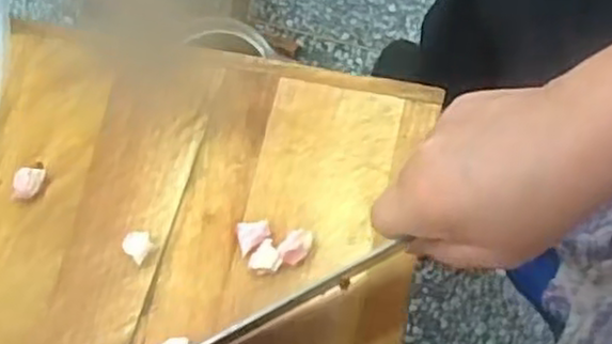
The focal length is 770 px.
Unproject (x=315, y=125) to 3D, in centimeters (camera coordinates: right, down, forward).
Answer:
(0.7, -3.2, 52.5)

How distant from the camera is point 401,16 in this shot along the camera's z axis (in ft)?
3.595

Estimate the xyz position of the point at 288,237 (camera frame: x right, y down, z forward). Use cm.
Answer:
(-1.1, 4.2, 49.5)

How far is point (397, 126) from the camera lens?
525 millimetres

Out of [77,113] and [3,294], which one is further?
[77,113]

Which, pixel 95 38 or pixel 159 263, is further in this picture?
pixel 95 38

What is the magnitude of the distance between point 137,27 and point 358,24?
32.3 cm

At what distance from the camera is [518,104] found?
0.366m

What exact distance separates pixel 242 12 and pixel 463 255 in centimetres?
78.6

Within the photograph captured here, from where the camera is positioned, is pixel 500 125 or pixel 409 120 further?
pixel 409 120

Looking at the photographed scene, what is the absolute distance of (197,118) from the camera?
0.531m

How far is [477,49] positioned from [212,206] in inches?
11.48

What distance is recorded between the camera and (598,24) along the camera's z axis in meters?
0.607

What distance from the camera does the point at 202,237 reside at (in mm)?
506

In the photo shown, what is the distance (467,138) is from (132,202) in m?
0.246

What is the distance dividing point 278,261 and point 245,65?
0.461 feet

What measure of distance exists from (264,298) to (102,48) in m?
0.224

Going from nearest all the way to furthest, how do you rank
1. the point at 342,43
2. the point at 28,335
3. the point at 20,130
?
the point at 28,335 < the point at 20,130 < the point at 342,43

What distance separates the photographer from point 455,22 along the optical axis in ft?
2.160

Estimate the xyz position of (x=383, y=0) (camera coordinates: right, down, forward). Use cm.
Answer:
(11.3, -24.9, 110.8)

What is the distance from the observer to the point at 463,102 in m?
0.392

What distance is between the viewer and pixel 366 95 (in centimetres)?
53.2

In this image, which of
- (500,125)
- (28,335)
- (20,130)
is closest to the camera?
(500,125)
